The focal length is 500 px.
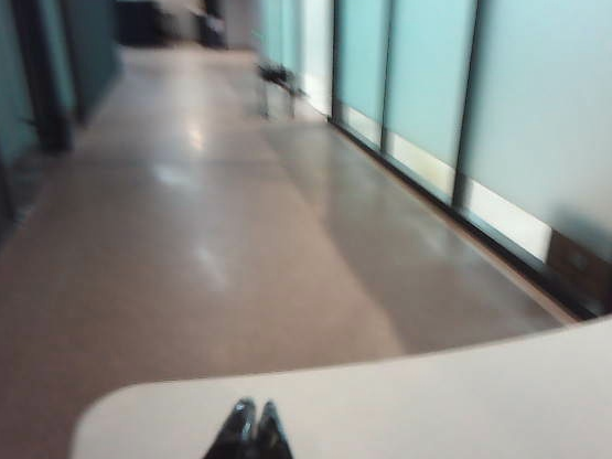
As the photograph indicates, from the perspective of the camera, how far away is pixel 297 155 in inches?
152.09

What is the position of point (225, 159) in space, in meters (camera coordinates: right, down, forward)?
(-0.598, -0.521, 3.708)

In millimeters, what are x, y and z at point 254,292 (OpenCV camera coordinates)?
(-210, 257, 2031)

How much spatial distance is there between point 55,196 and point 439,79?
7.642 ft

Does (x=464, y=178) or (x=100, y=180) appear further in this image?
(x=100, y=180)

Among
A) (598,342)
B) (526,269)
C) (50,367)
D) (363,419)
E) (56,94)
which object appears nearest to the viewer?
(363,419)

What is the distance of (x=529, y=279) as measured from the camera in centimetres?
213.8

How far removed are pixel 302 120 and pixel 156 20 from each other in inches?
133.83

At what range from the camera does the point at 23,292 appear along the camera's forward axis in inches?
79.79

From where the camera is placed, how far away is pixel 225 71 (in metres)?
7.08

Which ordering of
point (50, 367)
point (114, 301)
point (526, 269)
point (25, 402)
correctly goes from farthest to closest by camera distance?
point (526, 269) > point (114, 301) > point (50, 367) > point (25, 402)

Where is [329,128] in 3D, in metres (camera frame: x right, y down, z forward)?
(0.218, -0.950, 4.690)

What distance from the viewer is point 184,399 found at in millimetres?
426

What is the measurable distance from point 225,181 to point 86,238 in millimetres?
1026

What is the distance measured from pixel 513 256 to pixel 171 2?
20.740 feet

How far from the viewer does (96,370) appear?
160.7 centimetres

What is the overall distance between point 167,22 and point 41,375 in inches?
254.41

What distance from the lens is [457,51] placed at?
2.58 meters

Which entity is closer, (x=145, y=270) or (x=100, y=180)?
(x=145, y=270)

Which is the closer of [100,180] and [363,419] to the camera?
[363,419]

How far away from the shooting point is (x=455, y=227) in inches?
104.26

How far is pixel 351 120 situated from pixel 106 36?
306.2 cm

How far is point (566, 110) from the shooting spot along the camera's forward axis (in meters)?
1.89
